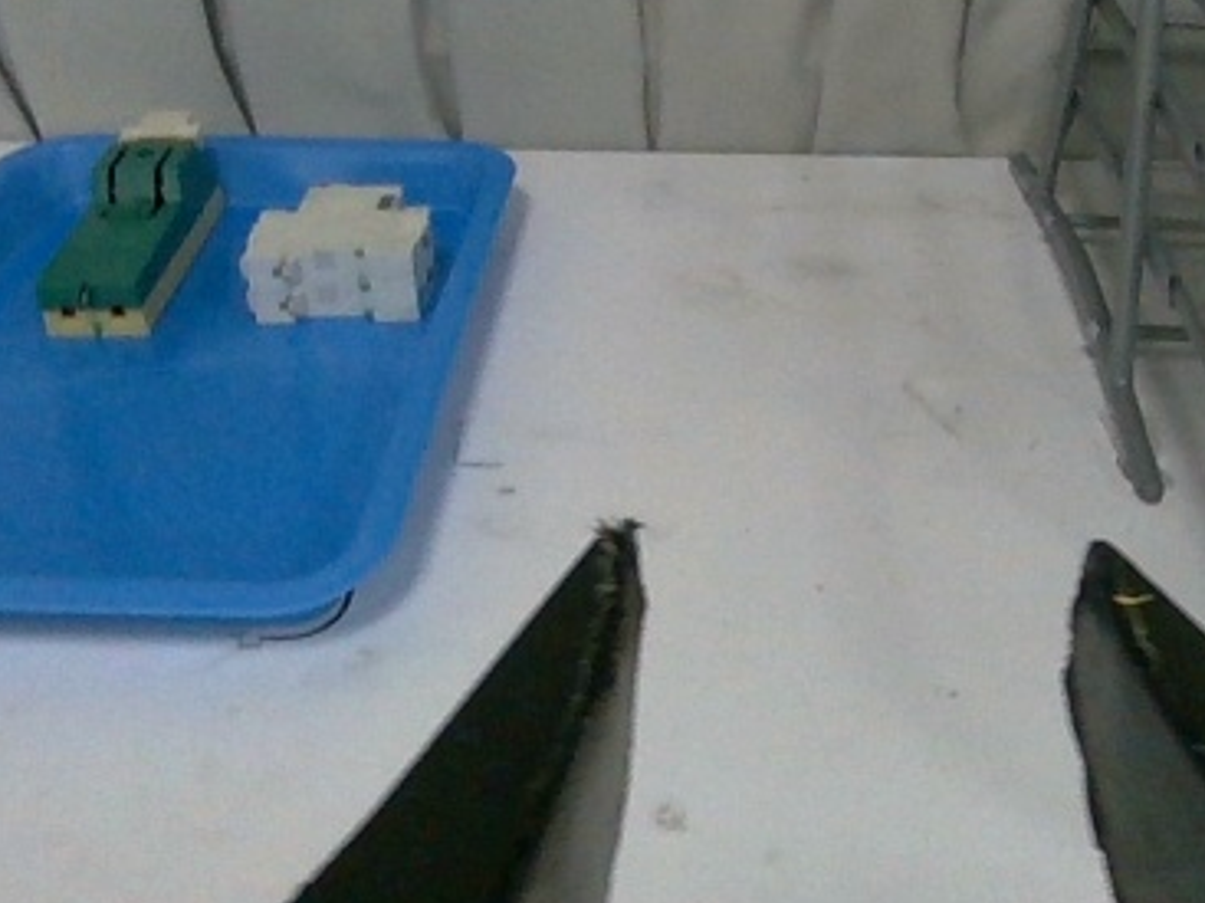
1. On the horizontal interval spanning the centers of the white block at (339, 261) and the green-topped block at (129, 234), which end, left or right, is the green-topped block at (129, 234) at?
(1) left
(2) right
(1)
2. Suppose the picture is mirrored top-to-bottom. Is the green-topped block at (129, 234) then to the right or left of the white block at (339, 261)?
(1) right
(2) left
(2)
